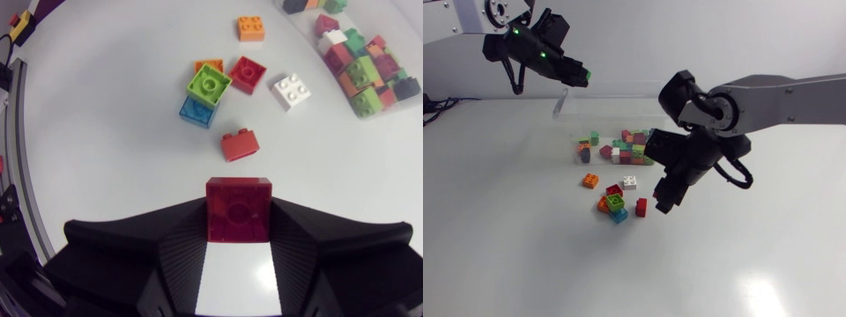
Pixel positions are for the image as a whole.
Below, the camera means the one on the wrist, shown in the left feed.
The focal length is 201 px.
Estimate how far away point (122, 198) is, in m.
0.192
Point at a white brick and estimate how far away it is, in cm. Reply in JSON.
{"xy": [291, 91], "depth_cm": 20.9}
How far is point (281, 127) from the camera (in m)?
0.221
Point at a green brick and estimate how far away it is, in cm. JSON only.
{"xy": [210, 84], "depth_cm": 18.8}
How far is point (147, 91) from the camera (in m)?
0.215
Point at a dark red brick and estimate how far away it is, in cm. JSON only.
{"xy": [239, 209], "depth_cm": 9.3}
